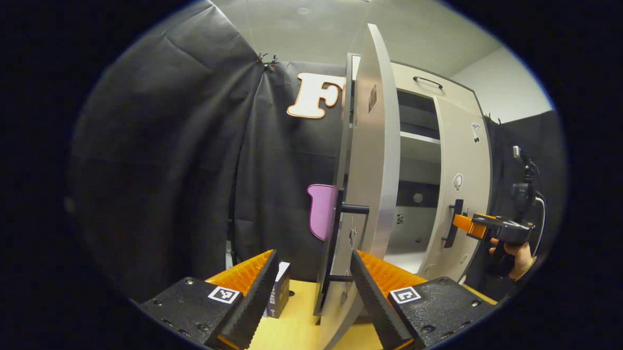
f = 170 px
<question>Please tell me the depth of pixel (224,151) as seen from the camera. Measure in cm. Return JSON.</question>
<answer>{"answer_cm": 53.7}</answer>
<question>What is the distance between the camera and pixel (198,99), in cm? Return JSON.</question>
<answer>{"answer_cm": 36.8}</answer>
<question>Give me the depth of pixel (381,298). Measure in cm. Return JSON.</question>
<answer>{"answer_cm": 6.0}</answer>
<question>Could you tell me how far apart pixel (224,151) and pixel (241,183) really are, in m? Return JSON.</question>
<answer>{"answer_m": 0.163}</answer>
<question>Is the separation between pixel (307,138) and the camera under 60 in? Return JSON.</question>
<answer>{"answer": true}</answer>
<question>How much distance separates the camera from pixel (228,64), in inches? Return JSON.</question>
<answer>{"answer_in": 17.4}</answer>
